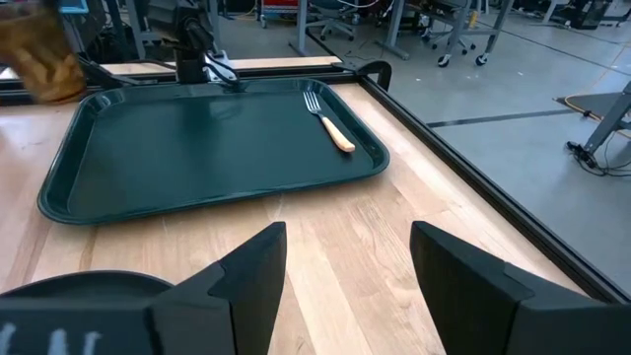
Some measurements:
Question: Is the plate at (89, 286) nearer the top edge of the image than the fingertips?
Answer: No.

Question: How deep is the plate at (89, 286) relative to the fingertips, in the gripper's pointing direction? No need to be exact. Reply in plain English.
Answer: The along-axis distance from the fingertips to the plate at (89, 286) works out to 5 inches.

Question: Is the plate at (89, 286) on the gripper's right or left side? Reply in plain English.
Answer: To bring the tool in line with the plate at (89, 286), nudge it left.

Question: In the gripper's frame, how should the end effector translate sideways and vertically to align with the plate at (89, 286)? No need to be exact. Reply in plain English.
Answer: To line the gripper up with the plate at (89, 286) in its own frame, it should move 8 inches to the left and 5 inches down.

